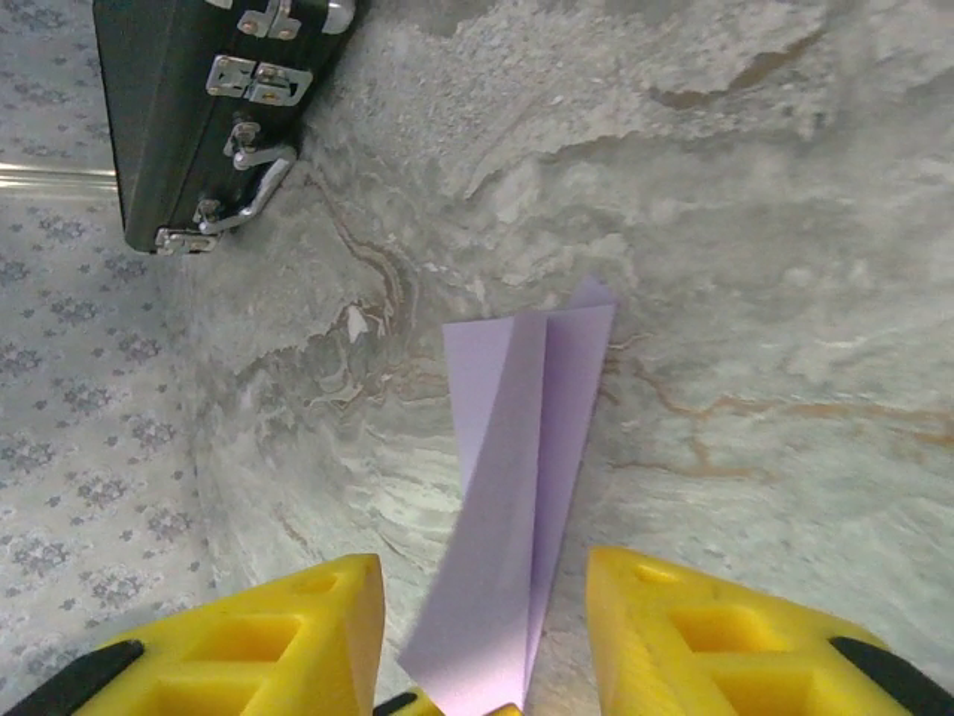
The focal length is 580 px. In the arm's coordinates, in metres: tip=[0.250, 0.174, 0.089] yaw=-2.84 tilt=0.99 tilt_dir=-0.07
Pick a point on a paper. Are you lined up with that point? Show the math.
Paper: at (525, 372)
Going straight down, the gripper lands at: (745, 480)
Gap right in the picture ≈ -0.059 m
Gap up in the picture ≈ 0.020 m
Picture right, in the arm's axes = (cos(yaw), sin(yaw)) = (cos(-2.84), sin(-2.84)) = (-0.955, -0.297)
Picture up, in the arm's axes = (-sin(yaw), cos(yaw)) = (0.297, -0.955)
Move = gap right * picture right + gap up * picture up = -0.059 * (-0.955, -0.297) + 0.020 * (0.297, -0.955) = (0.062, -0.002) m
New position = tip + move = (0.250, 0.174) + (0.062, -0.002) = (0.312, 0.172) m
Length of the move = sqrt(0.062^2 + (-0.002)^2) = 0.062 m
Lined up (within 0.02 m)? 0.062 >= 0.02, so no
